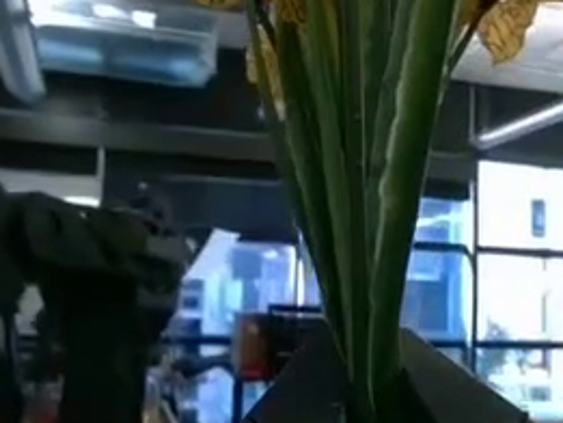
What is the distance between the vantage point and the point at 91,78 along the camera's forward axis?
441.3 cm

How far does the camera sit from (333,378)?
85 millimetres

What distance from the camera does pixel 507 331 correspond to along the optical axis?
4515mm

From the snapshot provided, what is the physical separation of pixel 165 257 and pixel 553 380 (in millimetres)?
4548

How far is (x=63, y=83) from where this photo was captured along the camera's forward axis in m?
4.383

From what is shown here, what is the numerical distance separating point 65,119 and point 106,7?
2.703 ft

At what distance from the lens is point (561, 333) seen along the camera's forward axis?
4505mm

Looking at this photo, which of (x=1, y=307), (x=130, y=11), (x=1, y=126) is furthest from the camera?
(x=1, y=126)

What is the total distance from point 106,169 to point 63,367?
4071 millimetres

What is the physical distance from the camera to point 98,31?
393.6 cm

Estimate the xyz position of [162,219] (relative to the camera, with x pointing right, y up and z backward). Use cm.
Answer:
(-7.0, -0.5, -42.2)

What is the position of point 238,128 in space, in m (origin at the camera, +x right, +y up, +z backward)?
(-0.268, 0.523, -4.498)

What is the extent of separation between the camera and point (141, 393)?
0.415m

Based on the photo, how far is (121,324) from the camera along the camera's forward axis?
1.333 feet

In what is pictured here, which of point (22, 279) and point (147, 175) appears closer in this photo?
point (22, 279)

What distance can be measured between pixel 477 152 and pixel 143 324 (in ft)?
15.193

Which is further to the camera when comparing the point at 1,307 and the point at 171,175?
the point at 171,175

